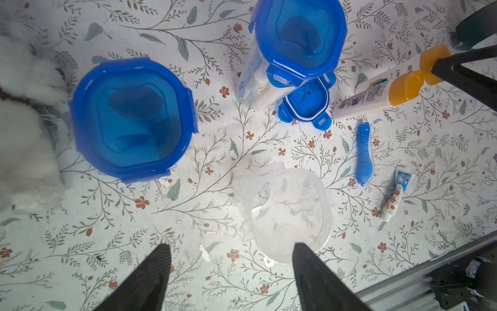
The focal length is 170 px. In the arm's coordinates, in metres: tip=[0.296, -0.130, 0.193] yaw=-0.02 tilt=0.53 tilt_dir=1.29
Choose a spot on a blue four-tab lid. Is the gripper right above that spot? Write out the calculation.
Blue four-tab lid: pixel (301, 28)
Going straight down, the gripper lands at: (219, 192)
Offset right in the picture ~ 0.068 m
Offset up in the picture ~ 0.160 m
Picture right, in the arm's axes = (cos(yaw), sin(yaw)) = (cos(-0.02), sin(-0.02)) = (1.000, -0.020)
Picture up, in the arm's axes = (-sin(yaw), cos(yaw)) = (0.020, 1.000)
Move = offset right * picture right + offset up * picture up = 0.068 * (1.000, -0.020) + 0.160 * (0.020, 1.000) = (0.071, 0.159) m
New position = tip + move = (0.296, -0.130) + (0.071, 0.159) = (0.367, 0.029) m
Length of the move = sqrt(0.071**2 + 0.159**2) = 0.174 m
Lined up (within 0.02 m)? 0.174 >= 0.02, so no
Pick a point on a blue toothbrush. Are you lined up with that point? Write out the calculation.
Blue toothbrush: pixel (365, 153)
Going straight down, the gripper lands at: (219, 192)
Offset right in the picture ~ 0.257 m
Offset up in the picture ~ 0.058 m
Picture right, in the arm's axes = (cos(yaw), sin(yaw)) = (cos(-0.02), sin(-0.02)) = (1.000, -0.020)
Picture up, in the arm's axes = (-sin(yaw), cos(yaw)) = (0.020, 1.000)
Move = offset right * picture right + offset up * picture up = 0.257 * (1.000, -0.020) + 0.058 * (0.020, 1.000) = (0.258, 0.053) m
New position = tip + move = (0.296, -0.130) + (0.258, 0.053) = (0.554, -0.077) m
Length of the move = sqrt(0.258**2 + 0.053**2) = 0.263 m
Lined up (within 0.02 m)? 0.263 >= 0.02, so no
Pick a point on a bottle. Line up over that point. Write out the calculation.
Bottle: pixel (397, 91)
Going straight down, the gripper lands at: (219, 192)
Offset right in the picture ~ 0.208 m
Offset up in the picture ~ 0.125 m
Picture right, in the arm's axes = (cos(yaw), sin(yaw)) = (cos(-0.02), sin(-0.02)) = (1.000, -0.020)
Picture up, in the arm's axes = (-sin(yaw), cos(yaw)) = (0.020, 1.000)
Move = offset right * picture right + offset up * picture up = 0.208 * (1.000, -0.020) + 0.125 * (0.020, 1.000) = (0.210, 0.121) m
New position = tip + move = (0.296, -0.130) + (0.210, 0.121) = (0.506, -0.009) m
Length of the move = sqrt(0.210**2 + 0.121**2) = 0.242 m
Already lined up (within 0.02 m)? 0.242 >= 0.02, so no
